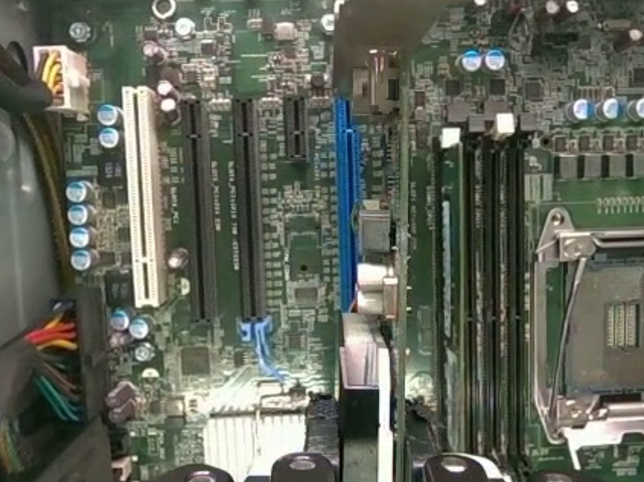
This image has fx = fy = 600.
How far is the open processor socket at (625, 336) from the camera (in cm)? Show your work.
Actual size ~ 8.6 cm
Endpoints: (621, 229), (629, 433)
Size in pixels = sqrt((629 - 621)**2 + (433 - 229)**2) = 204 px
Depth = focal length * actual size / size in pixels = 600 * 8.6 / 204 = 25.3 cm
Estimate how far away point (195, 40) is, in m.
0.241
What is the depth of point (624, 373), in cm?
25.7
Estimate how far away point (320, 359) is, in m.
0.254
